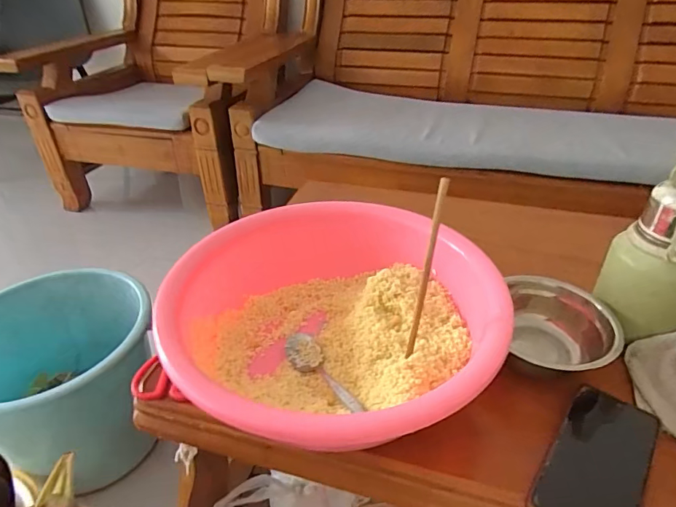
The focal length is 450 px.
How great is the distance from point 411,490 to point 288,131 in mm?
1083

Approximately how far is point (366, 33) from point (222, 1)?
632 millimetres

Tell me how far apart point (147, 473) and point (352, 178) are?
2.990 ft

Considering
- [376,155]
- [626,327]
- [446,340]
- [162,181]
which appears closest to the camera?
[446,340]

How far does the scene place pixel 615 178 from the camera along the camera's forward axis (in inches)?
41.79

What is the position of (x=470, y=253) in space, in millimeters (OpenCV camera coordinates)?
(152, 0, 516)

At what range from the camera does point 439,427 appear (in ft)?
1.451

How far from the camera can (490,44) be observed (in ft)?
5.047

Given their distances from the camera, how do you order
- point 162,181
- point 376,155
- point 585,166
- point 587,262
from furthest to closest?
point 162,181, point 376,155, point 585,166, point 587,262

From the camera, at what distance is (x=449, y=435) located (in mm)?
440

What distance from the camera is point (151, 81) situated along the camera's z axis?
75.01 inches

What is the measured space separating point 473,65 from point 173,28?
1221mm

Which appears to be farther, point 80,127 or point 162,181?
point 162,181

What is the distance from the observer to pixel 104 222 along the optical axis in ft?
6.296

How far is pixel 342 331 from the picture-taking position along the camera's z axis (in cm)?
52.9

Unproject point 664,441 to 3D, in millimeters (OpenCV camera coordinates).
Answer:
(315, 182, 435)

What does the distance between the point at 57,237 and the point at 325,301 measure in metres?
1.805

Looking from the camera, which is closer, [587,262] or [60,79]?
[587,262]

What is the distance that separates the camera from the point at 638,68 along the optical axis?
4.620 ft

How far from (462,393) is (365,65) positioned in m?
1.530

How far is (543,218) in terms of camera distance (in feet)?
2.555

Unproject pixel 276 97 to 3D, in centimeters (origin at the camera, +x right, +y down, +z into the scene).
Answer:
(-21.0, -53.3, 154.1)
